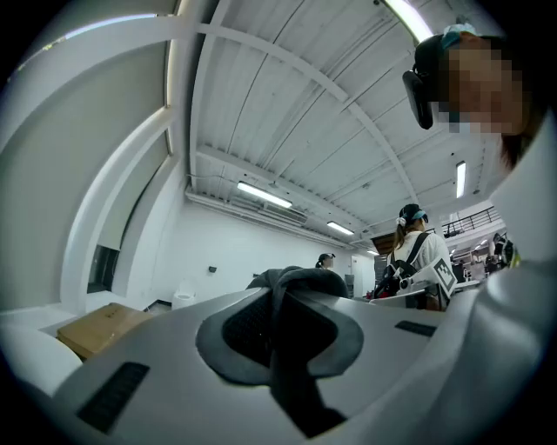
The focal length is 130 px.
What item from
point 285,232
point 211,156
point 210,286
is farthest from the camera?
point 285,232

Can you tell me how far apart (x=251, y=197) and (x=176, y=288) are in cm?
259.9

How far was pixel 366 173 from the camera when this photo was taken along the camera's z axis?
194.1 centimetres

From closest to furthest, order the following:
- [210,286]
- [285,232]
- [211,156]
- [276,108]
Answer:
1. [276,108]
2. [211,156]
3. [210,286]
4. [285,232]

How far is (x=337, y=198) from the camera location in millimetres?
2682

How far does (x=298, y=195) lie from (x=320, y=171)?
0.61m

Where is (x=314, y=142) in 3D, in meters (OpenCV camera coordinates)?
(0.562, -1.158, 1.634)

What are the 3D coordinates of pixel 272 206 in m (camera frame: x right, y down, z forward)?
(-0.047, -0.417, 3.097)

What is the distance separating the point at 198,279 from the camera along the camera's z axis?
242.5 cm

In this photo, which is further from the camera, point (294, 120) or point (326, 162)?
point (326, 162)

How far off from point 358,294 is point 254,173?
18.374 ft

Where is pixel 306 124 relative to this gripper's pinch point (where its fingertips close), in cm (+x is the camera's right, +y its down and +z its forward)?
(40.1, -132.7, 131.0)

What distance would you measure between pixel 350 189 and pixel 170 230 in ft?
11.85

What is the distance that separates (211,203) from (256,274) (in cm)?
198.1

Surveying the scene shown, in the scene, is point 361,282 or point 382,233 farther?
point 361,282

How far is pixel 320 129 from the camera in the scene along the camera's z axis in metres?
1.41

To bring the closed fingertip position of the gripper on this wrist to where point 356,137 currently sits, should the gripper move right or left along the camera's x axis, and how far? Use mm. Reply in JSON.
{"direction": "right", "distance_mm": 1105}

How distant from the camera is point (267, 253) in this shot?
3.41 metres

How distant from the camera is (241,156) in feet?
6.64

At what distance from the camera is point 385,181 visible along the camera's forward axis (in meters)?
1.96

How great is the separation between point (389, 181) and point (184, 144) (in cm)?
354.6

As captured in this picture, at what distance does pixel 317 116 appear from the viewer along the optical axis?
1297 mm

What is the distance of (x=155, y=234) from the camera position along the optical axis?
60.79 inches

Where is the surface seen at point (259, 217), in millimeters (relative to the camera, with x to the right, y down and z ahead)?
(-365, -149, 3164)

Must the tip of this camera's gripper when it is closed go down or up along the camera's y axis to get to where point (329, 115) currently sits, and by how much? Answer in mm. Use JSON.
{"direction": "up", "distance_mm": 1366}

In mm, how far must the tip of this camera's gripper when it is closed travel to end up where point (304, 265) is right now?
4048

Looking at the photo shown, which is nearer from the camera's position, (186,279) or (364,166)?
(364,166)
